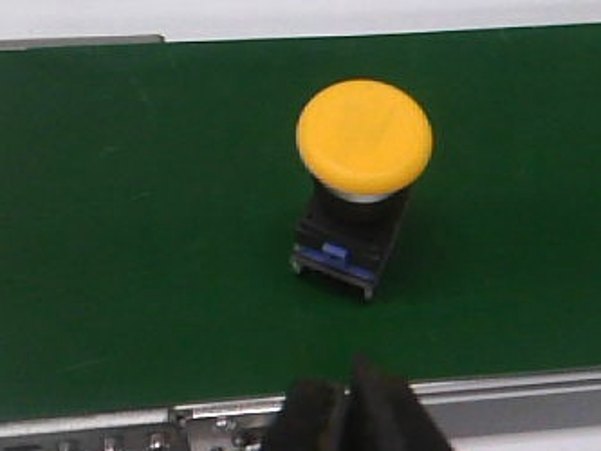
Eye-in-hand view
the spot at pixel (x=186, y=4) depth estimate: 45.4 cm
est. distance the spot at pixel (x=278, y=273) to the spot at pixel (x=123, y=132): 8.2 cm
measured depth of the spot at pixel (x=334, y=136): 24.7 cm
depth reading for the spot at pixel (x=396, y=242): 31.4 cm
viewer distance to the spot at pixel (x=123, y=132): 33.5 cm
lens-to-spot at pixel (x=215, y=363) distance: 29.2 cm
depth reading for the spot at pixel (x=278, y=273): 30.8 cm
